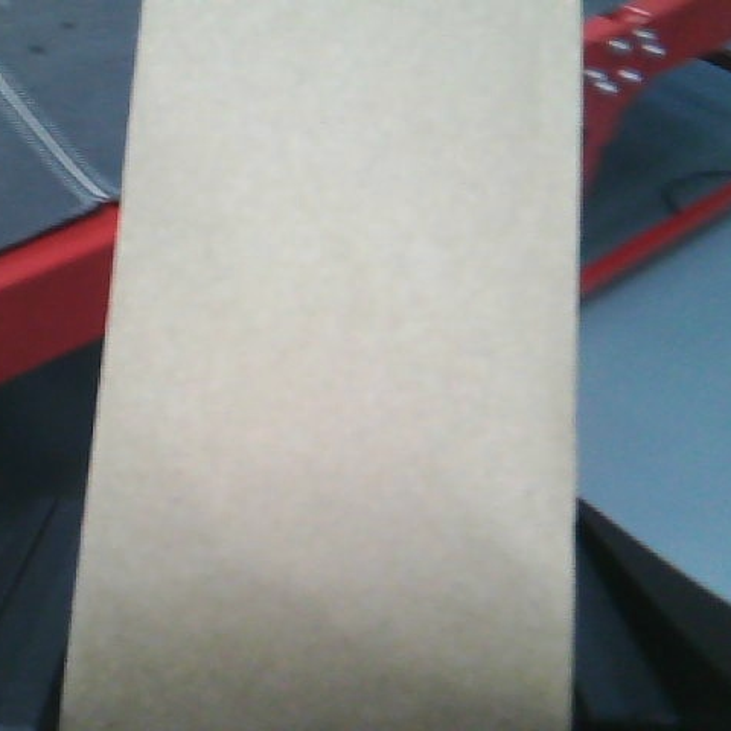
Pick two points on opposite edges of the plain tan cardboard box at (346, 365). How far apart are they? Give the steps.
Actual size: about 5.2 cm
Edges: (104, 361), (576, 369)
Size in the image = sqrt((576 - 104)^2 + (369 - 361)^2) = 472 px
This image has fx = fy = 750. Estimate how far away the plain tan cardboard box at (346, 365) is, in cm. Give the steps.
Depth = focal length * actual size / size in the image = 750 * 5.2 / 472 = 8.3 cm
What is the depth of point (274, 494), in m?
0.08
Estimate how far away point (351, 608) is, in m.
0.08
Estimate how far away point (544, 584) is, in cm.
7.8
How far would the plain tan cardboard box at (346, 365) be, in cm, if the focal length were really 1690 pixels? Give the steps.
Depth = focal length * actual size / size in the image = 1690 * 5.2 / 472 = 18.6 cm
